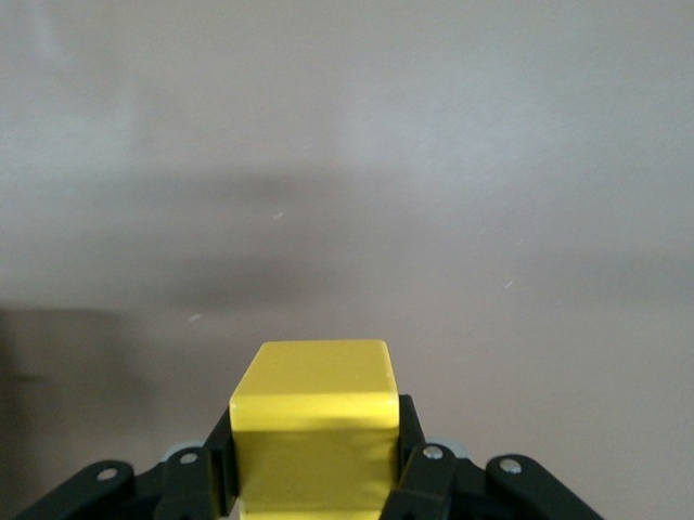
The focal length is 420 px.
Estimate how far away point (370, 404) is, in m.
0.123
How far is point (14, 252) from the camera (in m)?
0.467
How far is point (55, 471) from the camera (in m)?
0.536
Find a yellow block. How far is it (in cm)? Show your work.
Location: (315, 411)
Endpoints: (232, 430), (397, 430)
Size in the image = 397 - 232 = 165 px
Actual size ≈ 5.1 cm
Distance from the camera = focal length · actual size / size in the image = 420 · 5.1 / 165 = 13.0 cm
